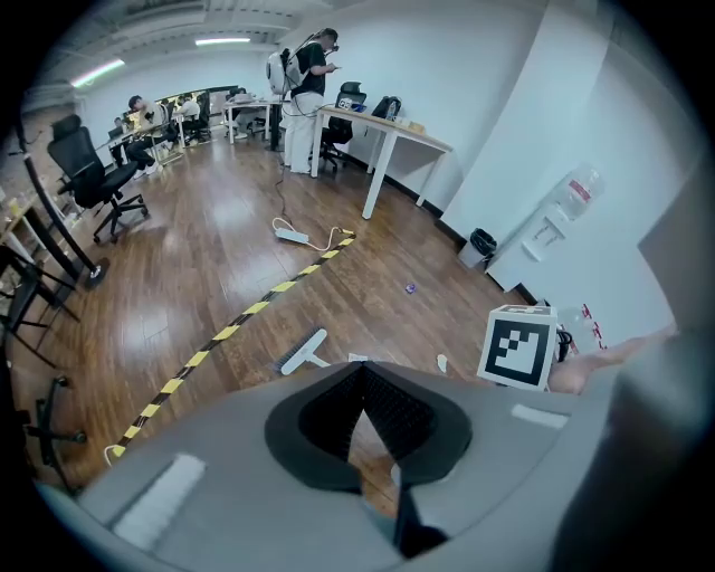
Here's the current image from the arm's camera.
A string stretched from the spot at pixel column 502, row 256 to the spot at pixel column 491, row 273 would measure 20.3 centimetres.
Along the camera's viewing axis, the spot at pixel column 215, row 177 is 135.1 centimetres out.
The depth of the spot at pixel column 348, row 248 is 111.5 centimetres.
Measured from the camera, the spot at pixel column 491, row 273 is 137.7 centimetres away.
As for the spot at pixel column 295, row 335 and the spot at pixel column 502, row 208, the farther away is the spot at pixel column 502, row 208.
